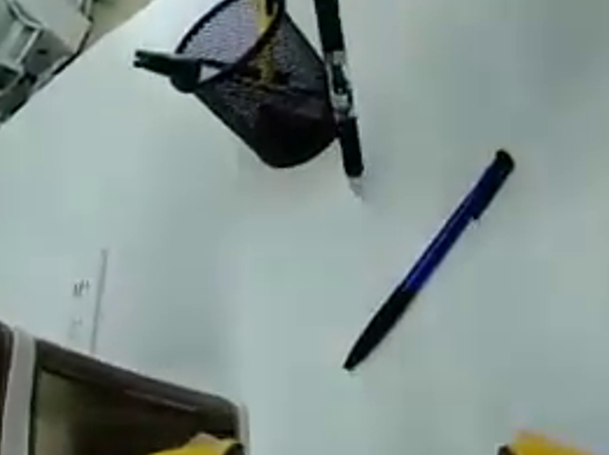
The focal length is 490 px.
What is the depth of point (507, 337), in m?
0.224
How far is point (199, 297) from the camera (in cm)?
32.2
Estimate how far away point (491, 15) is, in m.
0.327
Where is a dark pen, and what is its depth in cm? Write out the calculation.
Pixel: (484, 194)
Endpoints: (349, 370), (509, 158)
Size in pixels = √((509 − 349)² + (370 − 158)²) = 266 px
Actual size ≈ 14.3 cm
Distance from the camera = focal length × actual size / size in pixels = 490 × 14.3 / 266 = 26.3 cm
